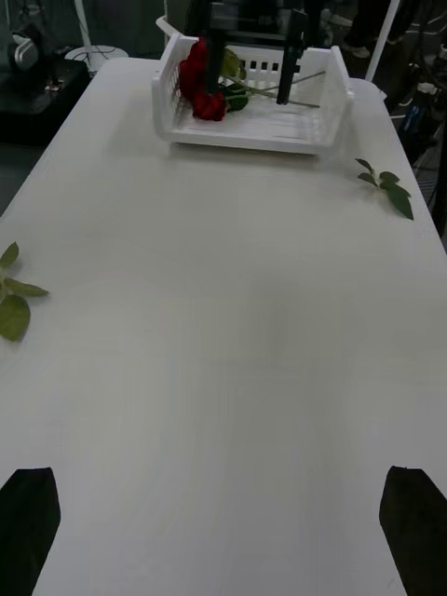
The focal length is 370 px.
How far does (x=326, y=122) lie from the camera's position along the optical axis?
2.482ft

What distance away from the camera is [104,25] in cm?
303.6

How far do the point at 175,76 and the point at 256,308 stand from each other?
55.7 centimetres

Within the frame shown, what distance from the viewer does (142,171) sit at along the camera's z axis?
2.224 feet

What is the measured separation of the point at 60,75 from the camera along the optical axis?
2115mm

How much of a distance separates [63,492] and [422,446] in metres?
0.383

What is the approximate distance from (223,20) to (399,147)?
1.791 ft

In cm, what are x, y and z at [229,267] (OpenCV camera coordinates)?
(1.2, -4.5, 54.7)

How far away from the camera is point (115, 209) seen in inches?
24.09

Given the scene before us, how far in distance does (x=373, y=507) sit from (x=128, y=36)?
3.585 meters

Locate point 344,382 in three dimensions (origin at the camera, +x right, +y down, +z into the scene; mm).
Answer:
(150, 103, 445)

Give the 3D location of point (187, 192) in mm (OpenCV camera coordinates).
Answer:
(-60, -188, 649)

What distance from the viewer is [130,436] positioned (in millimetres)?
395

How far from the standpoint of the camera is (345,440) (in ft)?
1.324

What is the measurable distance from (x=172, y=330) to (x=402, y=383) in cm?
29.6

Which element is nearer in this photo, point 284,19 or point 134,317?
point 284,19

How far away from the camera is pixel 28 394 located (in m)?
0.416

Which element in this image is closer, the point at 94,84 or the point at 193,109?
the point at 193,109

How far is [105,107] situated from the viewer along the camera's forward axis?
814 mm

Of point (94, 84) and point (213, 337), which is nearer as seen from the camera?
point (213, 337)

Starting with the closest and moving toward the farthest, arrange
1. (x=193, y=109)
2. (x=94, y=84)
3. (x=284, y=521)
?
1. (x=284, y=521)
2. (x=193, y=109)
3. (x=94, y=84)

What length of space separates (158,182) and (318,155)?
33.2cm

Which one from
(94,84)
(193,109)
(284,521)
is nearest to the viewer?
(284,521)
